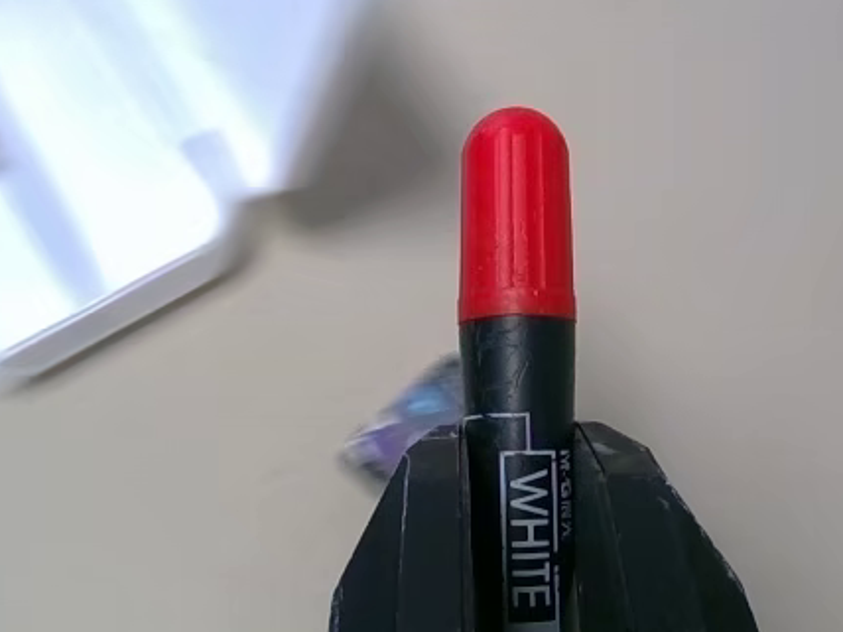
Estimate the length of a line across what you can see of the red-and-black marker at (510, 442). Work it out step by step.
Actual size ≈ 1.5 cm
Edges: (466, 443), (569, 442)
Apparent size = √((569 − 466)² + (443 − 442)²) = 103 px
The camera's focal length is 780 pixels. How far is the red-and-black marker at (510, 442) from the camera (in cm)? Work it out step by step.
Distance from the camera = focal length × actual size / apparent size = 780 × 1.5 / 103 = 11.4 cm
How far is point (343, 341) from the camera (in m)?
0.226
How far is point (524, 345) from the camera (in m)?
0.112
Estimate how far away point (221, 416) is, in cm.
21.8
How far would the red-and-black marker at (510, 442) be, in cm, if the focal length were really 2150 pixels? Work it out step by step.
Distance from the camera = focal length × actual size / apparent size = 2150 × 1.5 / 103 = 31.3 cm
